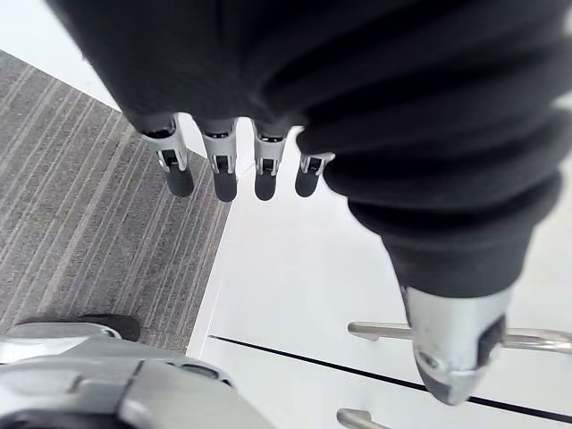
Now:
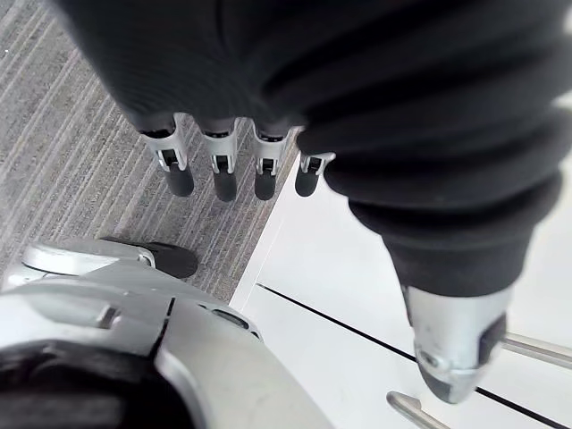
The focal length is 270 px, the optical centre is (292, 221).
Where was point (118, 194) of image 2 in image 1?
[39, 268]
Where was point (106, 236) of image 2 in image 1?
[28, 317]
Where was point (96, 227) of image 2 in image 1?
[14, 309]
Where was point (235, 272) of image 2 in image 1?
[184, 328]
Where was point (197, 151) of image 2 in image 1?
[128, 210]
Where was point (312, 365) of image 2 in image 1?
[272, 406]
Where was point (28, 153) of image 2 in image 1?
out of view
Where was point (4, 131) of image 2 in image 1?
out of view
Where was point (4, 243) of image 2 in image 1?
out of view
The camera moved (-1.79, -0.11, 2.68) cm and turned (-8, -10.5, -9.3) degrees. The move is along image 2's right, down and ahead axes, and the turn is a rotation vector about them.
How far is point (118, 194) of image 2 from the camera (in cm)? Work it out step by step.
Same point in image 1: (39, 268)
Lens distortion: small
Corrected for the turn = (39, 268) rotated by (8, 10.5, 9.3) degrees = (119, 194)
Shift in x = 119 − 118 = 1 px, too small to triangulate
Depth by eye ≈ 51.9 cm
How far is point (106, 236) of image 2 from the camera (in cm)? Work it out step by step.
Same point in image 1: (28, 317)
Lens distortion: small
Corrected for the turn = (28, 317) rotated by (8, 10.5, 9.3) degrees = (109, 234)
Shift in x = 109 − 106 = 3 px, too small to triangulate
Depth by eye ≈ 51.3 cm
